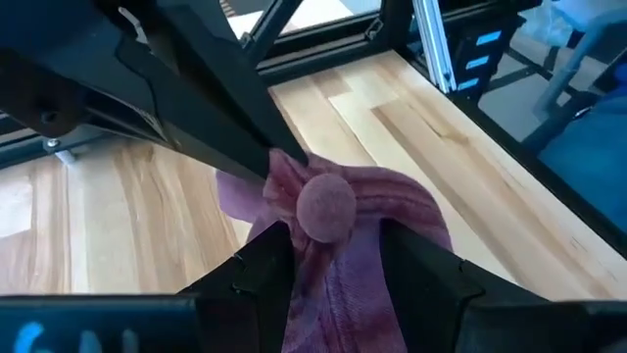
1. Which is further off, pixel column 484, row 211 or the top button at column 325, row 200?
The more distant is pixel column 484, row 211.
